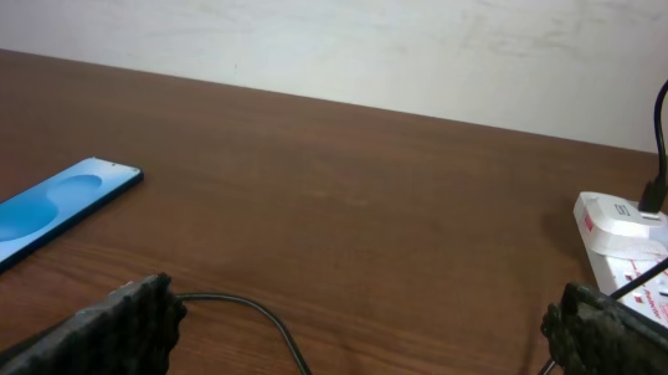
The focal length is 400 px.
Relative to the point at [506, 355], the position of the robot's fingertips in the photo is higher.
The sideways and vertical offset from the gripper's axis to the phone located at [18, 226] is 11.6 inches to the left and 5.0 inches down.
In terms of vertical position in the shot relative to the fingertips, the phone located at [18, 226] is further up.
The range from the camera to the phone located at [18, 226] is 13.2 inches.
